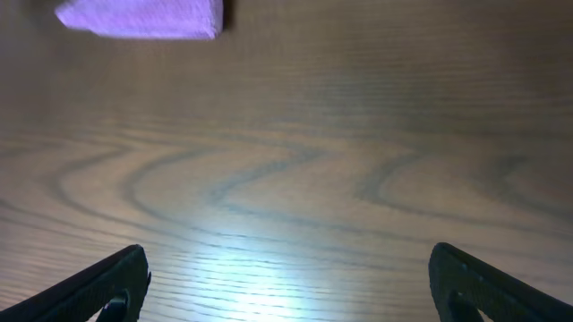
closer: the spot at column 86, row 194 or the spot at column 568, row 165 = the spot at column 568, row 165
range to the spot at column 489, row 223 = 22.4 cm
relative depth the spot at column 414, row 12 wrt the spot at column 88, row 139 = -5.7 cm
